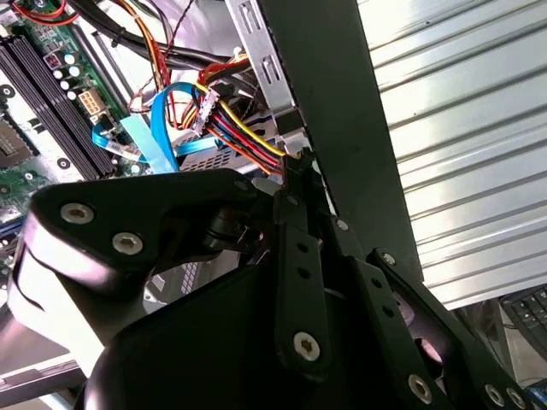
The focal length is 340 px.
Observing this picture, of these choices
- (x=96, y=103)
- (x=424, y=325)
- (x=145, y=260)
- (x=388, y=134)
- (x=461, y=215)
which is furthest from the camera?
(x=461, y=215)

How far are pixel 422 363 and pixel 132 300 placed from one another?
0.07 metres

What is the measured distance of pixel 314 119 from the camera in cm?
15.8

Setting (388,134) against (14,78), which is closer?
(388,134)

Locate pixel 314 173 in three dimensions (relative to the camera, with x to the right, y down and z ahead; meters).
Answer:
(0.019, -0.013, 0.150)

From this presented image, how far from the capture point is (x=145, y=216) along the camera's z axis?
3.20 inches

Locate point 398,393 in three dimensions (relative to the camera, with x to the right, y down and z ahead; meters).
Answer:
(0.023, 0.035, 0.062)

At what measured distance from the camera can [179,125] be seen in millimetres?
277

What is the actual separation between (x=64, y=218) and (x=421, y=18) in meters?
0.33

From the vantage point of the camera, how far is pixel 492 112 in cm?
34.0

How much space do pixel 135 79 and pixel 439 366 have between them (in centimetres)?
31.5

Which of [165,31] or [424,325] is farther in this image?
[165,31]

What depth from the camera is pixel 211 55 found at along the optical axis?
0.24m

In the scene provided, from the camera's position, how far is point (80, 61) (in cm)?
28.8

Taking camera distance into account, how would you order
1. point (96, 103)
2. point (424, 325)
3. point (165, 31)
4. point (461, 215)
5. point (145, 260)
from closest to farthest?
point (145, 260), point (424, 325), point (165, 31), point (96, 103), point (461, 215)

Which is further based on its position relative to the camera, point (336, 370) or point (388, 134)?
point (388, 134)

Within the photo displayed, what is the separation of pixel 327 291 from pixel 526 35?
1.148 ft

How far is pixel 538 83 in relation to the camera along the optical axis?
0.33 metres

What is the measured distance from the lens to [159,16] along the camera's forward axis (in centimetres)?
27.2

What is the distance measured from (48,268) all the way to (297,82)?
0.12m

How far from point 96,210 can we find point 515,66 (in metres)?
0.39

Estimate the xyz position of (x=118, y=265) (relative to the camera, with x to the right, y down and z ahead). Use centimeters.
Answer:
(-3.1, 1.2, 6.7)

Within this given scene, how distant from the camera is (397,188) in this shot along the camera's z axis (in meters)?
0.18
